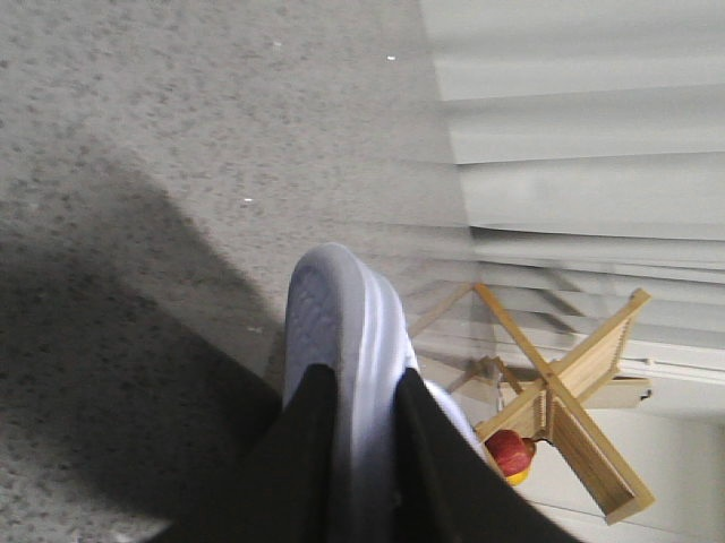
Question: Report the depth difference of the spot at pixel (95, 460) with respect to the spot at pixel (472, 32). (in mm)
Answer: -382 mm

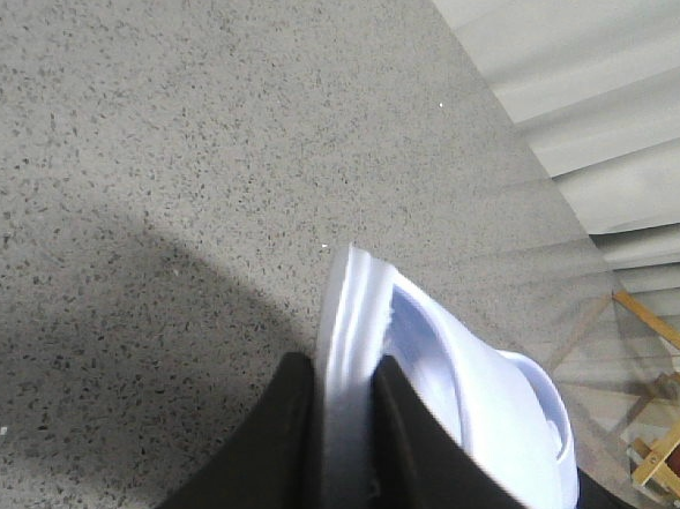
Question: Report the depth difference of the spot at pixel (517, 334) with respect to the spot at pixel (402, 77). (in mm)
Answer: 112 mm

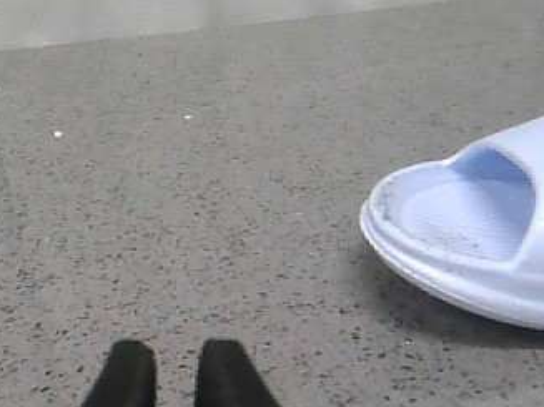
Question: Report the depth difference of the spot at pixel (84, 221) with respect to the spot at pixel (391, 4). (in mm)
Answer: -287 mm

